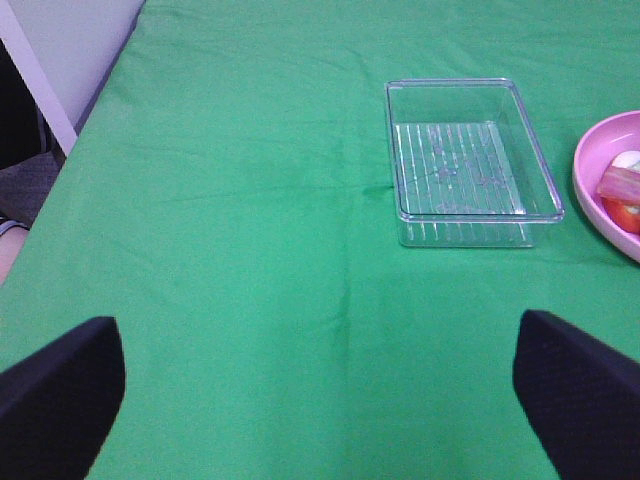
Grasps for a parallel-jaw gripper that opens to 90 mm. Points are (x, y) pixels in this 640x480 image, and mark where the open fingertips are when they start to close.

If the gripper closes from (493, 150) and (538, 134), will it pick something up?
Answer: Yes

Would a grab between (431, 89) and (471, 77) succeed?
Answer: No

